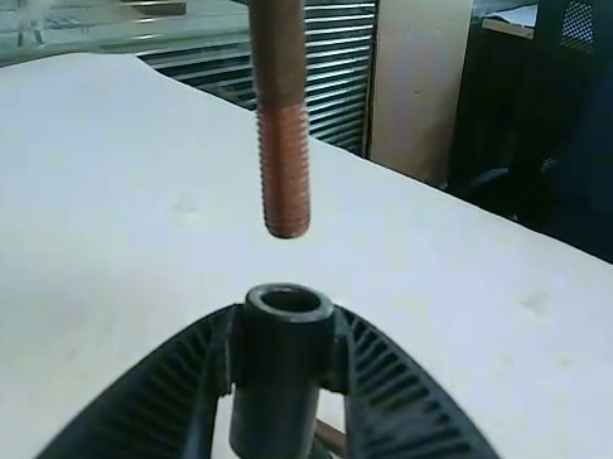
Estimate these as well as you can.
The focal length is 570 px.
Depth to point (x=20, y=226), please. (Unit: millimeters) 383 millimeters
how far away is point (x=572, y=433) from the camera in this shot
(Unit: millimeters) 303 millimeters
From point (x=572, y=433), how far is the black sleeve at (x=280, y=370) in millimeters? 245 millimeters
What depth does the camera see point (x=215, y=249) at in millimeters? 398 millimeters
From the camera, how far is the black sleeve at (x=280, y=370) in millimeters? 122 millimeters
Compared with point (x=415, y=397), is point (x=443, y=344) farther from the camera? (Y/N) Y
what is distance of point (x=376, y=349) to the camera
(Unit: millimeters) 115 millimeters
